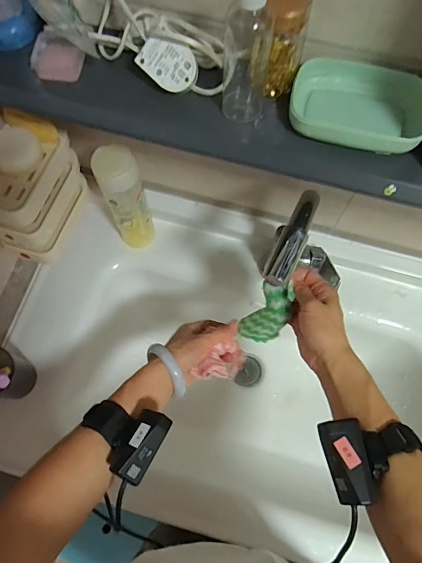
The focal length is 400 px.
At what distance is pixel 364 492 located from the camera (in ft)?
1.041

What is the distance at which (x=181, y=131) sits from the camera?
0.423 m

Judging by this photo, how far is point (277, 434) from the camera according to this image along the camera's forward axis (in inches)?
29.89

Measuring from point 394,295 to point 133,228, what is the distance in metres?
0.469

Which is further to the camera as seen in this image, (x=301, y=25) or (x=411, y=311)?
(x=411, y=311)

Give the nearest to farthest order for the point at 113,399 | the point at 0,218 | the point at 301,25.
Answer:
the point at 301,25, the point at 113,399, the point at 0,218

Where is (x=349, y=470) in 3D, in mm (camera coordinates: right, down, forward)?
(117, 159, 326)

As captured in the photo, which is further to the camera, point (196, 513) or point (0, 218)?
point (196, 513)

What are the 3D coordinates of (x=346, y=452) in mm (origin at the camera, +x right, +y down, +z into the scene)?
(116, 147, 333)

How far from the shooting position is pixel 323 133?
0.375 m

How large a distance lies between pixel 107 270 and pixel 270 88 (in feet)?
1.361

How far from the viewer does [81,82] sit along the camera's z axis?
1.392 feet

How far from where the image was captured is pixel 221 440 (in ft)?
2.513

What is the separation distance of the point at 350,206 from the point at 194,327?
0.298 m

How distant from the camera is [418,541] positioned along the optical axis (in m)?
0.297

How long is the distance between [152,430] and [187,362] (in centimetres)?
11.0

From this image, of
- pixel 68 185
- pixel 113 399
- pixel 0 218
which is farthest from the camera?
pixel 68 185

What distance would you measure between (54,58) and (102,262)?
13.46 inches

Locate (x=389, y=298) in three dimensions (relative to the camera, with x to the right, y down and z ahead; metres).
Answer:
(0.310, 0.029, 0.690)

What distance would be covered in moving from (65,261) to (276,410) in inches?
19.10

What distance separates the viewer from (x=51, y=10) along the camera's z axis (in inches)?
14.88

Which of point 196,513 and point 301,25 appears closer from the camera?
point 301,25

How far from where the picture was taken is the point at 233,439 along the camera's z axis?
76.5 centimetres
